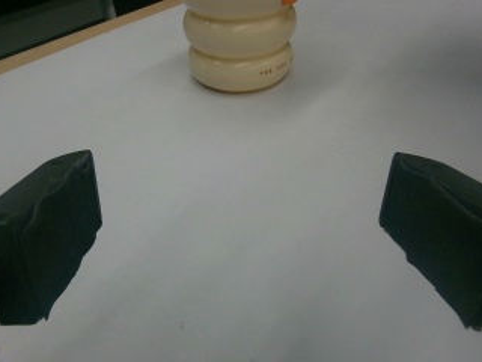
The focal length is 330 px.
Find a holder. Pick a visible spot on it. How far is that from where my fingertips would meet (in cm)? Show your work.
Where the fingertips would meet: pixel (246, 187), depth: about 11.2 cm
Holder: pixel (240, 46), depth: about 27.3 cm
Forward = object depth - fingertip depth = 27.3 - 11.2 = 16.1 cm
Right of the fingertips: about 0.9 cm
Down from the fingertips: about -11.5 cm
Total distance = sqrt(forward^2 + right^2 + down^2) = sqrt(16.1^2 + 0.9^2 + (-11.5)^2) = 19.8 cm
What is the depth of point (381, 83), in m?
0.31
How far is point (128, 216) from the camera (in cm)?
21.0
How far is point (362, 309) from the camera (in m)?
0.16
